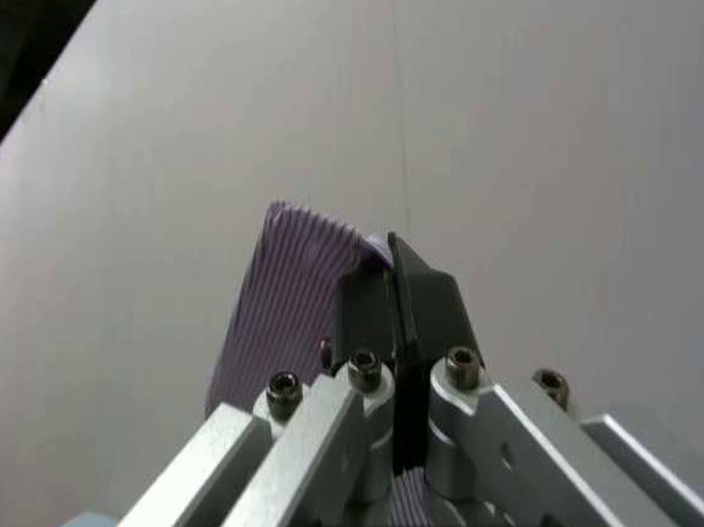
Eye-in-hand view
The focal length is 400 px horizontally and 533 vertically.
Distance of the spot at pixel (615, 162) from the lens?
16.8 inches.
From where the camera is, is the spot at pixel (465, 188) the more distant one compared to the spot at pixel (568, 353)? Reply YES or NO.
YES.
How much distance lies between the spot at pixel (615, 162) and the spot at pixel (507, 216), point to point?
4.7 inches.
